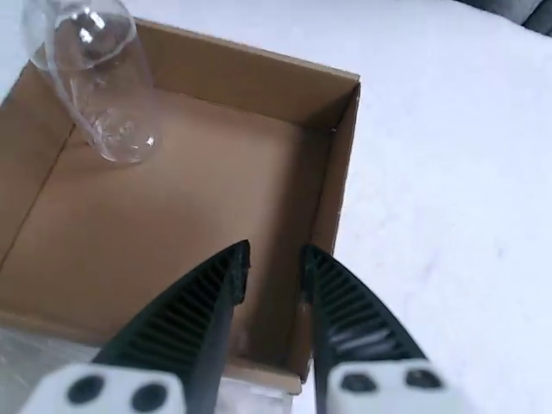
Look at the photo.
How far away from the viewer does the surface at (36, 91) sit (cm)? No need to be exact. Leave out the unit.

20

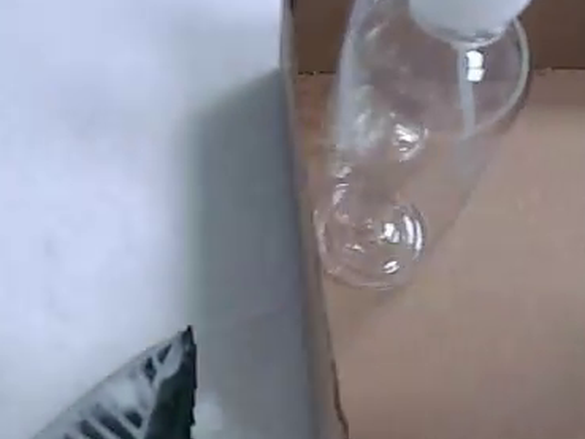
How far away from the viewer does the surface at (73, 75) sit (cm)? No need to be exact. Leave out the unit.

29

